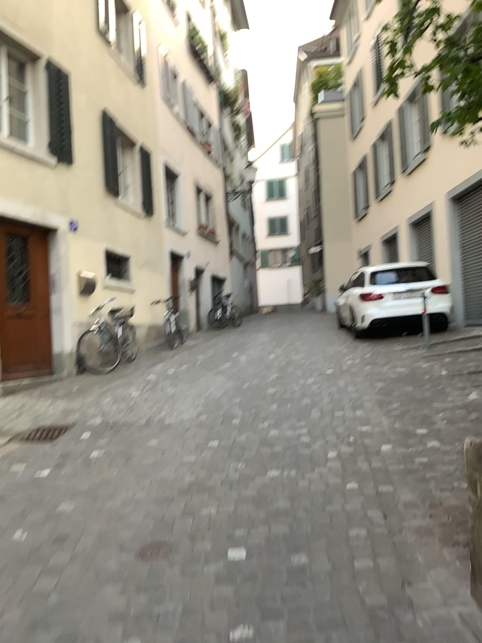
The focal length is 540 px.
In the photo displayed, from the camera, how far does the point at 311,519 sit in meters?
2.84

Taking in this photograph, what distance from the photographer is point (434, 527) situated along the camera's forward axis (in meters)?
2.64

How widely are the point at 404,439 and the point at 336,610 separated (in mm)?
2065

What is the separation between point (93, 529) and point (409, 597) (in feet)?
5.59

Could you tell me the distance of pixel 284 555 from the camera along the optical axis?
2.52 meters

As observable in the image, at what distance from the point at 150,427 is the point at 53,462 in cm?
100

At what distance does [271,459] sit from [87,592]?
1.71m

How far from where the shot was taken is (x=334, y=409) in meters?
4.95

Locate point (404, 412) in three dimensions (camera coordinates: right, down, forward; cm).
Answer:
(140, 80, 463)

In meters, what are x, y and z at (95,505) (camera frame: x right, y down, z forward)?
(-0.89, 1.13, 3.28)

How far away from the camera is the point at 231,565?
247 cm

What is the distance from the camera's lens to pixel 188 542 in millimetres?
2719

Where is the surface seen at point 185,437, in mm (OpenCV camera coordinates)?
(-470, 980, 4484)

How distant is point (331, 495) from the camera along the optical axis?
10.3 ft

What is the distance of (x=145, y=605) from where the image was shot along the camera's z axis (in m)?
2.23

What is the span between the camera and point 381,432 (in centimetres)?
418
